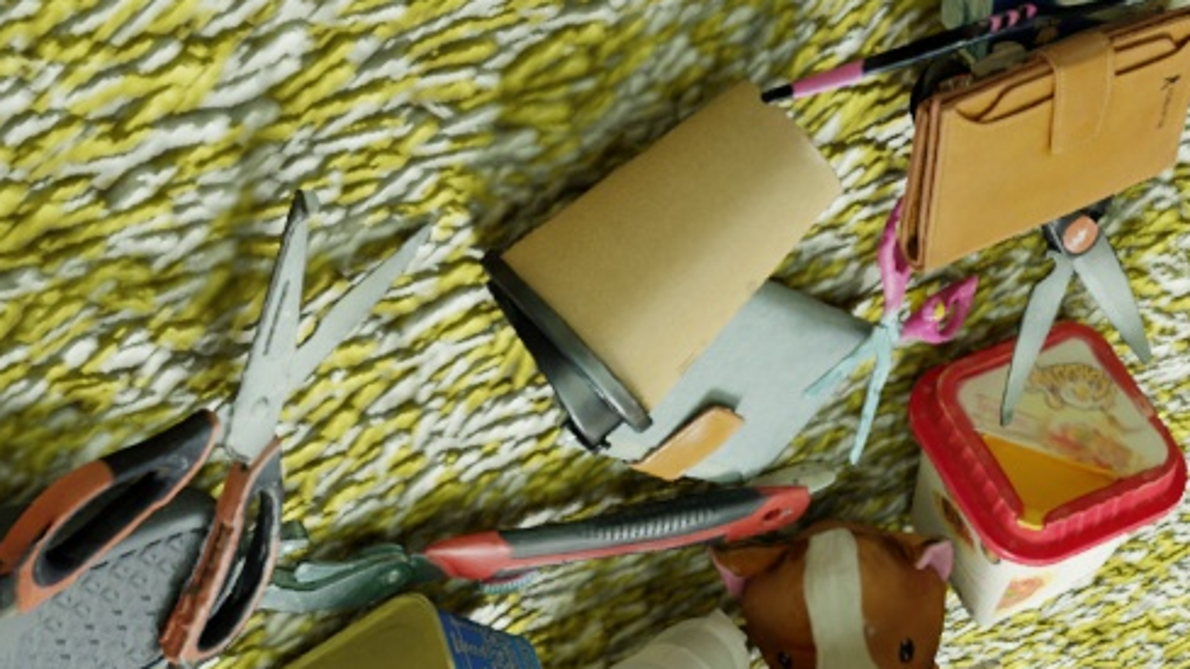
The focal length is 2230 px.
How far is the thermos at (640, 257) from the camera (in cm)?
87.0
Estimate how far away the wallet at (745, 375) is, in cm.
97.5
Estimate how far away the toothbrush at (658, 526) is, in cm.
104.2
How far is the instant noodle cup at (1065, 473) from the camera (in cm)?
110.7
